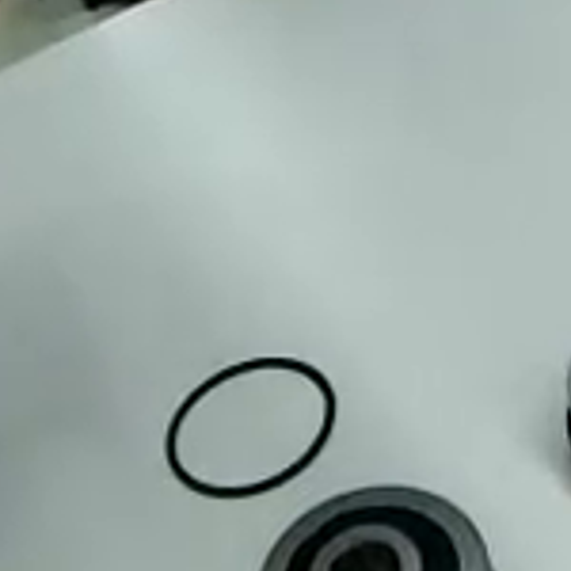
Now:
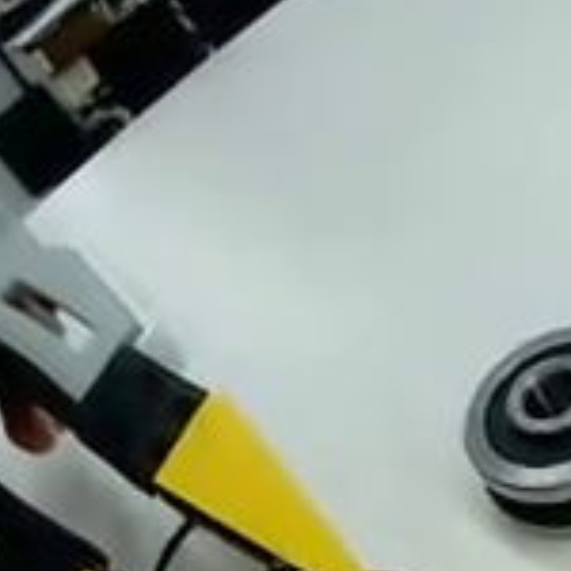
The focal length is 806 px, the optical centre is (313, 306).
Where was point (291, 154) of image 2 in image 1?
[409, 42]
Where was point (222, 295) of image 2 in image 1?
[310, 155]
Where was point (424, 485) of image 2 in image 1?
[494, 413]
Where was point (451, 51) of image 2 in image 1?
out of view
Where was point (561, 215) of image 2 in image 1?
out of view
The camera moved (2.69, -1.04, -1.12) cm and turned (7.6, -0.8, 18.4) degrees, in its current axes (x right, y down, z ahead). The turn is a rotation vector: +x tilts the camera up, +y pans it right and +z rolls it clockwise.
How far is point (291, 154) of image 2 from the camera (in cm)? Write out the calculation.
In image 1: (409, 42)
Lens distortion: too large to triangulate
Depth: about 38.0 cm
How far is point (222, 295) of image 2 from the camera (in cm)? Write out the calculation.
In image 1: (310, 155)
Lens distortion: small
With the camera's turn undone = (310, 155) rotated by (-7.6, 0.8, -18.4) degrees = (291, 269)
Parallax in x = 291 - 222 = 69 px
Pixels from centre = 291 - 313 = -22 px
Depth = (focal length * move right - pixels from centre * move ahead) / parallax = (806 * 2.69 - (-22) * (-1.12)) / 69 = (2168.14 - 24.64) / 69 = 2143.5 / 69 = 31.1 cm
